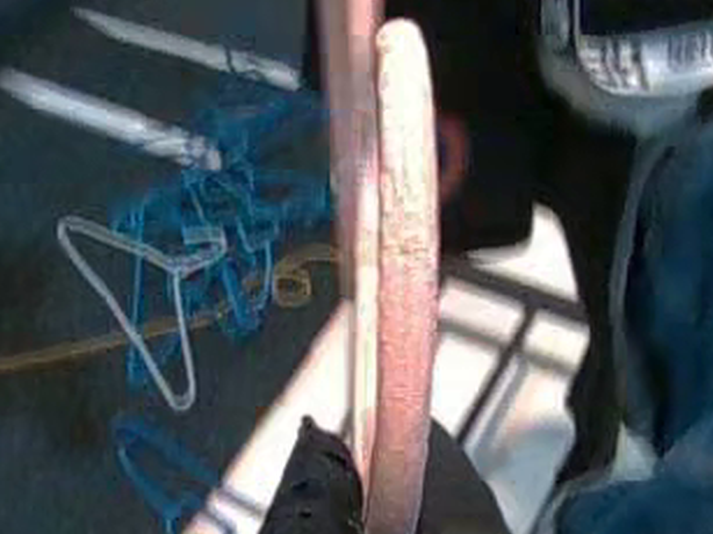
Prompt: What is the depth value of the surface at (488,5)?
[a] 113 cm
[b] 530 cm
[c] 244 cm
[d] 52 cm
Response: [d] 52 cm

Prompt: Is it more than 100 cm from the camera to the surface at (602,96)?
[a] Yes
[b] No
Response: [b] No

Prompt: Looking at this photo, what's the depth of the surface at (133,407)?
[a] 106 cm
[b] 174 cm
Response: [a] 106 cm

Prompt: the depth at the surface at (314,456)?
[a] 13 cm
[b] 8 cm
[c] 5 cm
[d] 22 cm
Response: [b] 8 cm

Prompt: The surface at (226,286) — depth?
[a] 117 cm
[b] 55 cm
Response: [a] 117 cm

